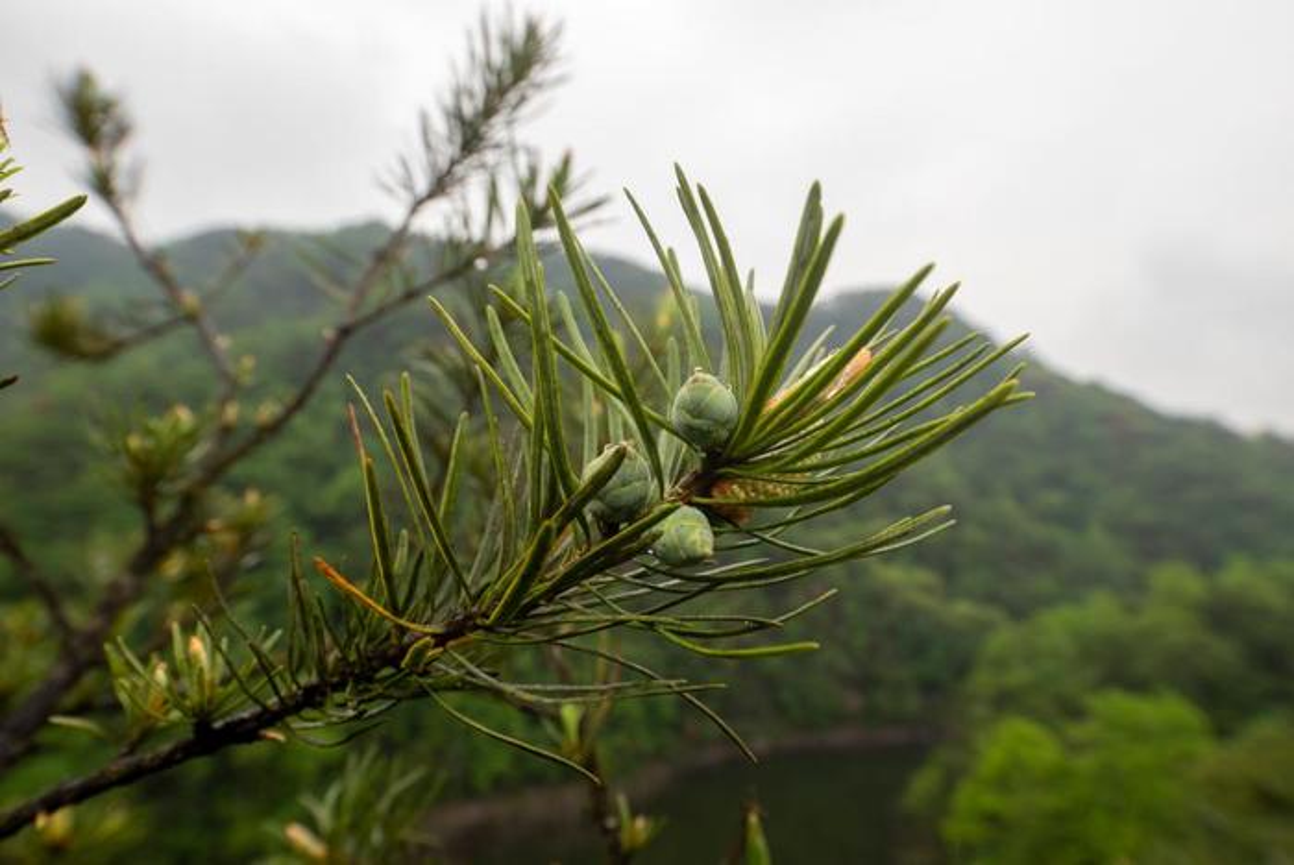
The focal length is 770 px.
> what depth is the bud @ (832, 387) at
Close to 13 centimeters.
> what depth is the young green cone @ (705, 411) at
Close to 11 centimeters.
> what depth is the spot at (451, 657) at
Close to 13 centimeters.
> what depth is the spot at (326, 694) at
Close to 13 centimeters.
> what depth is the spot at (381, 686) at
Close to 13 centimeters.
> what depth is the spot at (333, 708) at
Close to 13 centimeters.
